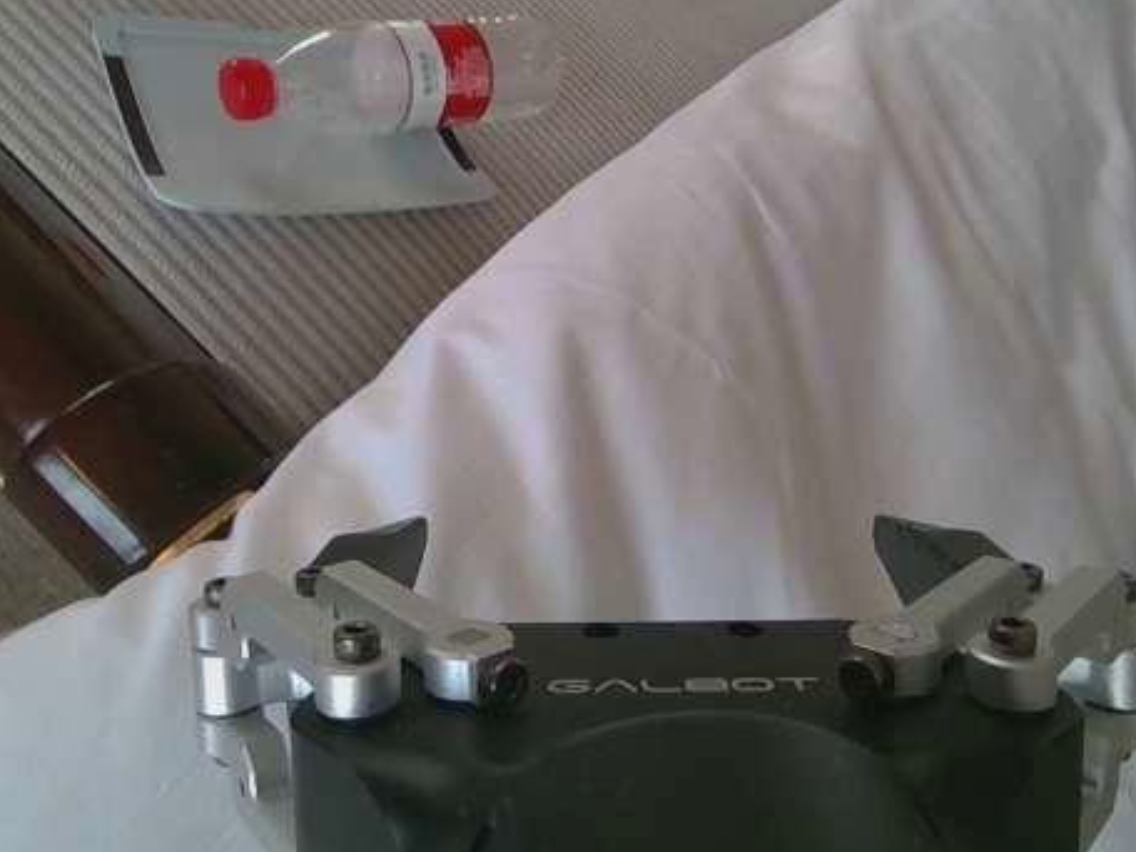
(1) How much is the width of the bottle? Measure in mm.
Solution: 60 mm
